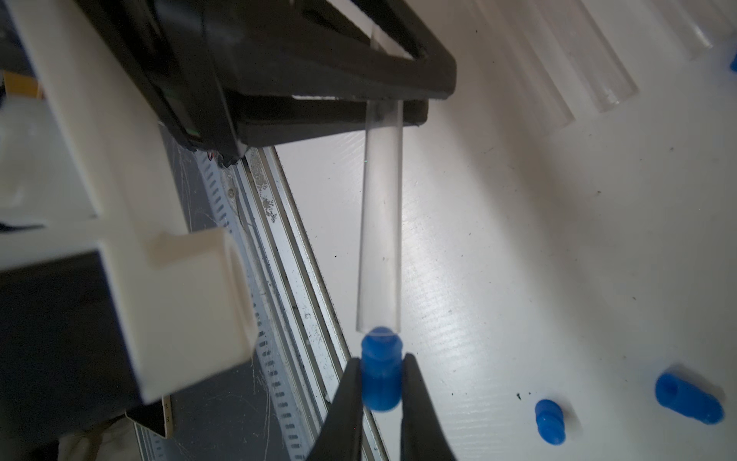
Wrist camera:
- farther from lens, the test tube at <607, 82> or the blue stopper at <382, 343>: the test tube
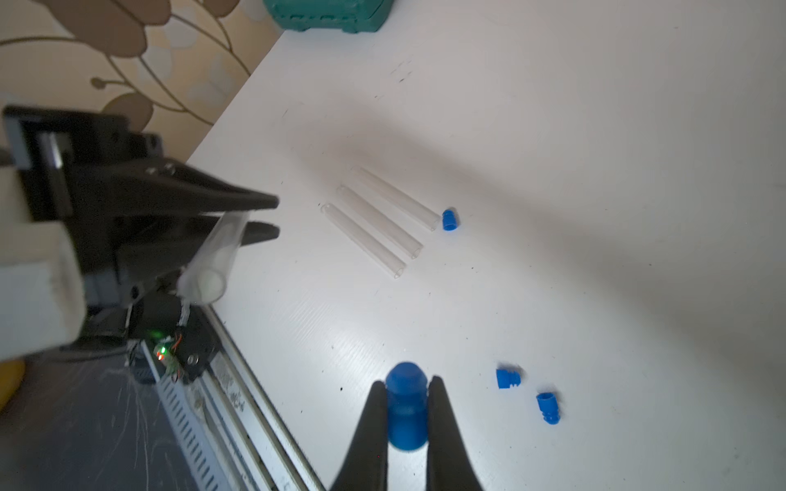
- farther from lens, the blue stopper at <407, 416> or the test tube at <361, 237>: the test tube
